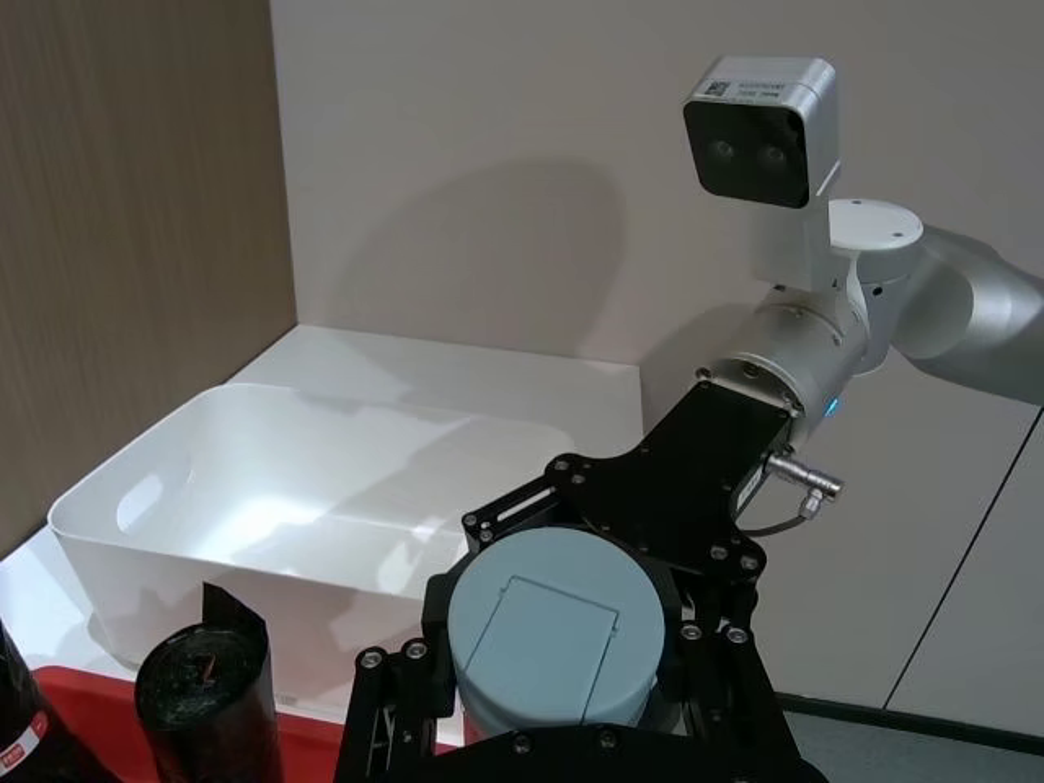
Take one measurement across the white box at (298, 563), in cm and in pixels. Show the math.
Physical size ≈ 22.1 cm
Edge pixels: (280, 693), (322, 397)
Size in the image = sqrt((322 - 280)^2 + (693 - 397)^2) = 299 px
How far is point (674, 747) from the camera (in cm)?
12.7
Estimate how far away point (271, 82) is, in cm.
78.8
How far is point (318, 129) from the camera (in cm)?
82.0
